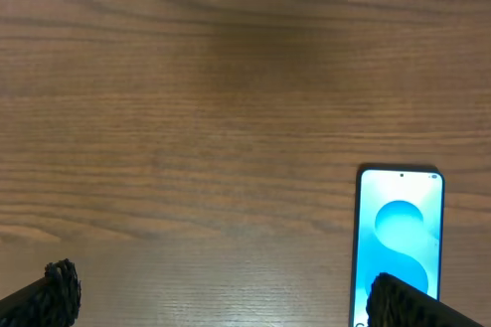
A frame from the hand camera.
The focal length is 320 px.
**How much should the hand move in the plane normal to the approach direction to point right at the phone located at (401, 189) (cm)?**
16.1 cm right; 6.3 cm down

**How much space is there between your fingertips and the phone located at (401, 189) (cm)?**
25.4 cm

